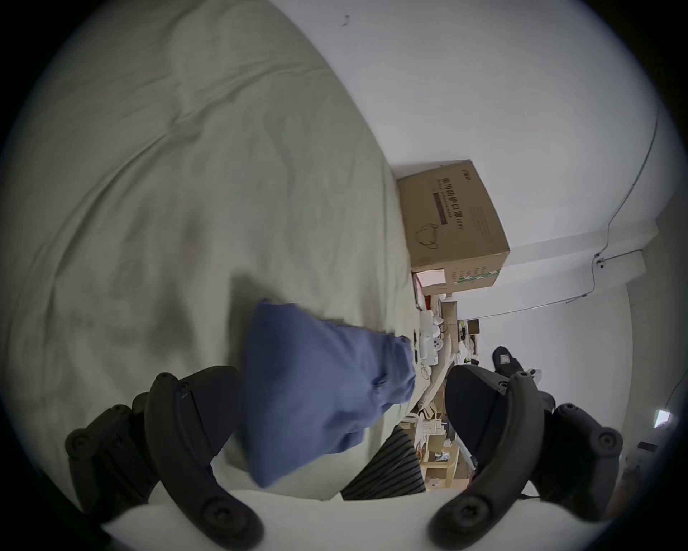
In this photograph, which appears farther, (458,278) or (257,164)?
(458,278)

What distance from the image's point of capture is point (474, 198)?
86.6cm

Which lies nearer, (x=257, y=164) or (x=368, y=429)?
(x=257, y=164)

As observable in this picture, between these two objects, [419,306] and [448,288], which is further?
[448,288]

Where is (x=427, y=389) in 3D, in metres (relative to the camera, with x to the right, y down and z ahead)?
(0.514, 0.696, 1.068)

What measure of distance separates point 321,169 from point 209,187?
21.2 centimetres

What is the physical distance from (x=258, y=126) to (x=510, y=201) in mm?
1750

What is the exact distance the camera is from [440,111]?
2.225 ft

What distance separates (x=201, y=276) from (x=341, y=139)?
17.52 inches

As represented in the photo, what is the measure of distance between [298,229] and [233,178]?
9.5cm

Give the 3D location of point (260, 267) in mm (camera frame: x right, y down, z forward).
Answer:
(-74, -8, 171)

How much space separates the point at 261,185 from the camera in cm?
18.4

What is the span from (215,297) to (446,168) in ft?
4.246

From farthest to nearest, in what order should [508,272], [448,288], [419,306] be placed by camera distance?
1. [508,272]
2. [448,288]
3. [419,306]

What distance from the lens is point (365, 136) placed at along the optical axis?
66.6 centimetres

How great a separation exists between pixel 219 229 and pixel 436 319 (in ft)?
3.613

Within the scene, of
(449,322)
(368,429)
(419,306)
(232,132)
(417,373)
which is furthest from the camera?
(449,322)

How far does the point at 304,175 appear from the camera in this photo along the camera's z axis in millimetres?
255

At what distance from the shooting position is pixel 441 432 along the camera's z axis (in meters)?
0.829

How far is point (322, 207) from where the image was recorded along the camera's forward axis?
286 mm

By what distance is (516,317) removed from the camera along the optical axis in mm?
2463

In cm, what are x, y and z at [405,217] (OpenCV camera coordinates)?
(32.6, -31.5, 103.0)

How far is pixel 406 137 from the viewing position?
0.853 m
